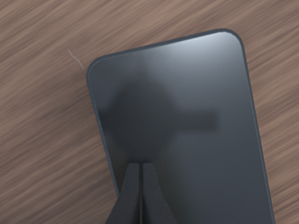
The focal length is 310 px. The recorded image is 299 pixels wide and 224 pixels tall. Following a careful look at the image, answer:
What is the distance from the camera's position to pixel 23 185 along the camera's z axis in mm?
165

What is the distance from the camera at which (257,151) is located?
0.507 feet

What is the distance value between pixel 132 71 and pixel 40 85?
4.8 cm

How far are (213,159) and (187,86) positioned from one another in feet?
0.128

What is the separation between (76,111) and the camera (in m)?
0.157

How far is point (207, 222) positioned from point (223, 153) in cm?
3.7

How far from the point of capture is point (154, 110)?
0.149 meters

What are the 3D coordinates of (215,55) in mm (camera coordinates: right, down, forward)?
(31, -27, 144)

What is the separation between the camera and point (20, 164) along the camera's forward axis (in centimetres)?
16.2

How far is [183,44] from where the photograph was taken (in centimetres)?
14.2

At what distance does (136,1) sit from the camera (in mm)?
145

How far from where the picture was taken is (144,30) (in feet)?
0.487

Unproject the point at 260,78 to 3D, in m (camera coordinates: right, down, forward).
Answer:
(0.056, -0.017, 0.155)
